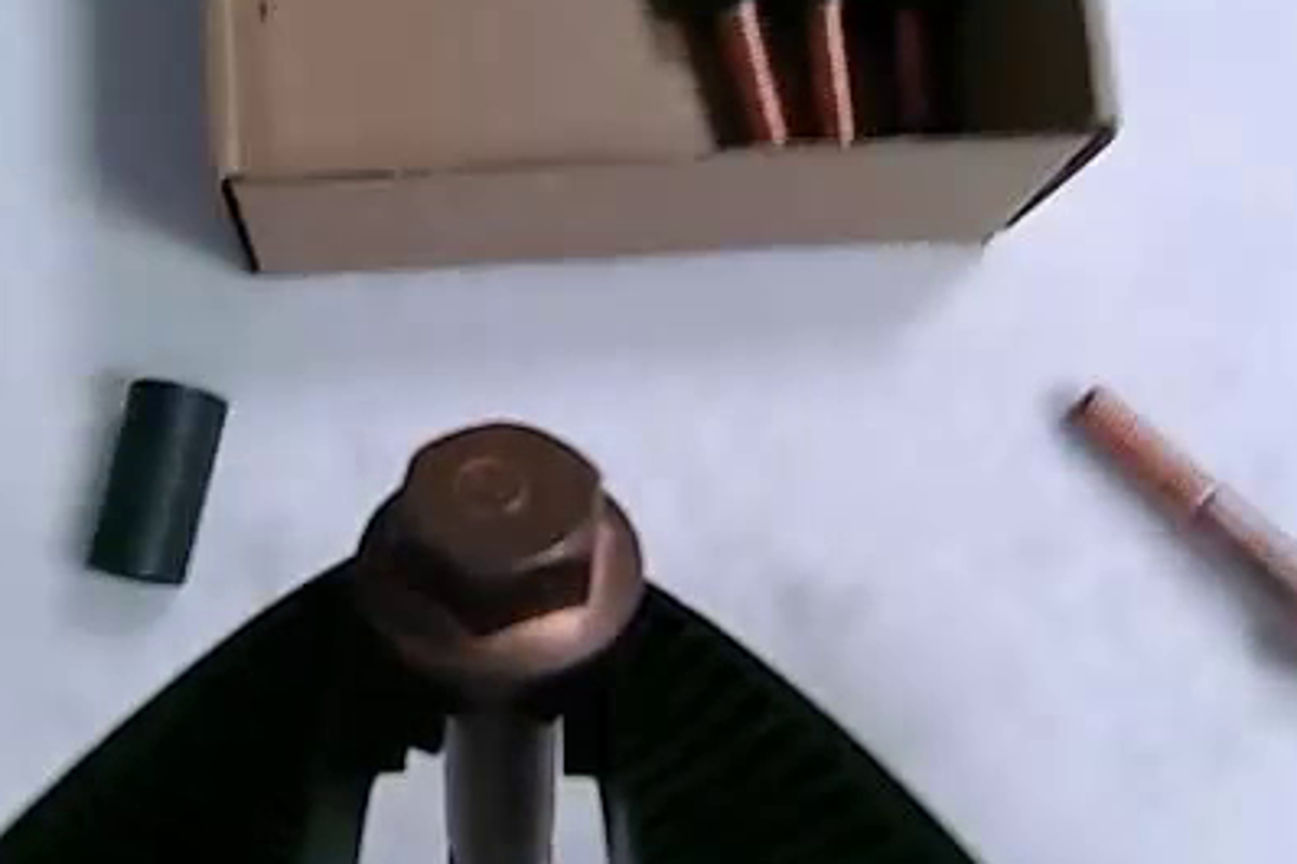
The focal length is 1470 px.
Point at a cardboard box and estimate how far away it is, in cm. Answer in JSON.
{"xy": [630, 207], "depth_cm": 28.7}
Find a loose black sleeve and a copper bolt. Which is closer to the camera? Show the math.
Loose black sleeve: at (154, 474), depth ≈ 28.5 cm
Copper bolt: at (490, 536), depth ≈ 11.3 cm
Depths: 11.3 < 28.5
Answer: copper bolt
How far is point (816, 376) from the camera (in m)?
0.304
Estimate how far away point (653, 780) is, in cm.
10.6
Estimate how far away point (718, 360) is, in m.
0.303
